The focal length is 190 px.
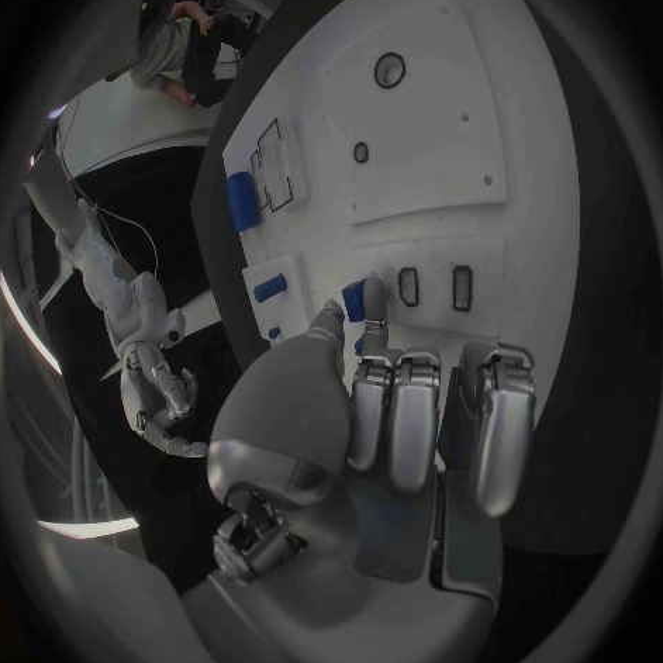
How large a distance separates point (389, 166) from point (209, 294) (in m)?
1.63

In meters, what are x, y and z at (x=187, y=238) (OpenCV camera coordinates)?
(-1.069, -0.552, 1.118)

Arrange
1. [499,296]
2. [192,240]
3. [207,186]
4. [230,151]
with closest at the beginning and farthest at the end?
[499,296] < [230,151] < [207,186] < [192,240]

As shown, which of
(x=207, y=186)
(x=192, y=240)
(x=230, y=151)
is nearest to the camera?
(x=230, y=151)

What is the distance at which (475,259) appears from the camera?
0.09 metres

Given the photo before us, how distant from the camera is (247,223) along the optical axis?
209 millimetres

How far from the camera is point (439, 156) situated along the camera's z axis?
0.253 ft

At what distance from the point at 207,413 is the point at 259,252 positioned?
1.37m

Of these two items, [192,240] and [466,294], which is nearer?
[466,294]

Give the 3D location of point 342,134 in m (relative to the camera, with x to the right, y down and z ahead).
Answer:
(0.007, -0.112, 0.107)

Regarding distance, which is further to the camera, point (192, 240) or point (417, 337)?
point (192, 240)

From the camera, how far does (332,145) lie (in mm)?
122

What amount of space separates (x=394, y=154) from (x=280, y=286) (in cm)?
15.7

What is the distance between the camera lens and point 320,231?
0.17 meters

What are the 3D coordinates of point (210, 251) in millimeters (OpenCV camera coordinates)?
(-322, -170, 430)

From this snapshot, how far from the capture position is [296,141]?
0.453ft

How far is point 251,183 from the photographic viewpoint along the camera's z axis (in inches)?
7.75

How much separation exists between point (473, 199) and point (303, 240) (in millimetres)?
154

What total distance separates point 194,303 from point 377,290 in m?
1.61

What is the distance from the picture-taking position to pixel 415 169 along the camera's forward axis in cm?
8.9

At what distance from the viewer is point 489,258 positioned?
3.17 inches

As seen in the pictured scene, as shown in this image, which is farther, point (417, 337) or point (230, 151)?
point (230, 151)

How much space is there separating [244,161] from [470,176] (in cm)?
25.7
